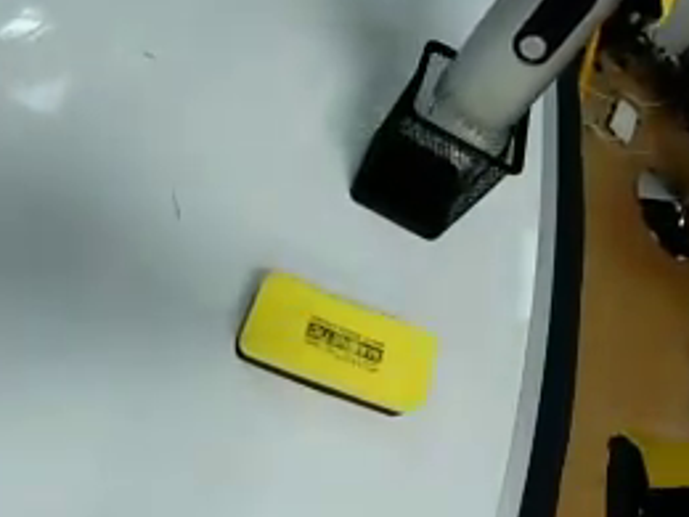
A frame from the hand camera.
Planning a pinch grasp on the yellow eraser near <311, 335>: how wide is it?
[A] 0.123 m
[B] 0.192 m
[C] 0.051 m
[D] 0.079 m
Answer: C
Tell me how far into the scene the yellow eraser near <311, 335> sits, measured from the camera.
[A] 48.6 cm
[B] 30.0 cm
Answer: B
